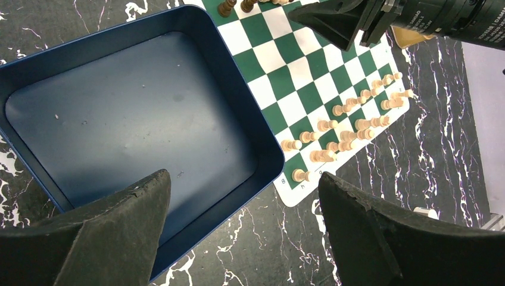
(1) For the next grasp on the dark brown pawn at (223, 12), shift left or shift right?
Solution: Confirmed: left.
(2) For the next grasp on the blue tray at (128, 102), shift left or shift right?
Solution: Confirmed: left.
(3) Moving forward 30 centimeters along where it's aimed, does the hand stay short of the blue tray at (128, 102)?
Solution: nope
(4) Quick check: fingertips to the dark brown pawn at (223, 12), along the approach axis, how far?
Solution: About 9.0 inches, forward only.
